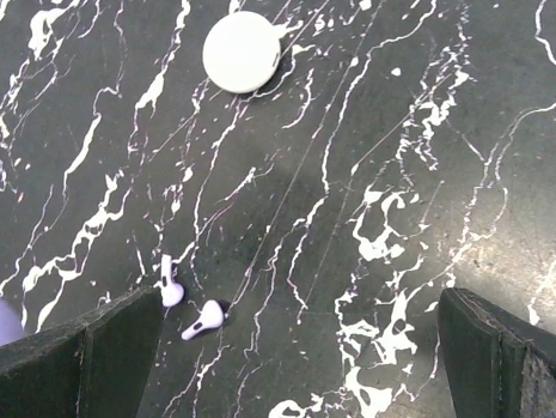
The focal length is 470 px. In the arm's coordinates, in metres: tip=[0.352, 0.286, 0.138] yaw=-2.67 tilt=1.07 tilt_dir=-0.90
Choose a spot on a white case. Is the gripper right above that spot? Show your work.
White case: at (242, 50)
Where the gripper would land: (380, 303)
Gap right in the image ≈ -0.078 m
Gap up in the image ≈ 0.154 m
Image right, in the arm's axes = (cos(yaw), sin(yaw)) = (cos(-2.67), sin(-2.67)) = (-0.891, -0.454)
Image up, in the arm's axes = (-sin(yaw), cos(yaw)) = (0.454, -0.891)
Move = gap right * image right + gap up * image up = -0.078 * (-0.891, -0.454) + 0.154 * (0.454, -0.891) = (0.139, -0.102) m
Target = tip + move = (0.352, 0.286) + (0.139, -0.102) = (0.491, 0.184) m
Length of the move = sqrt(0.139^2 + (-0.102)^2) = 0.172 m
Lined up (within 0.02 m)? 0.172 >= 0.02, so no
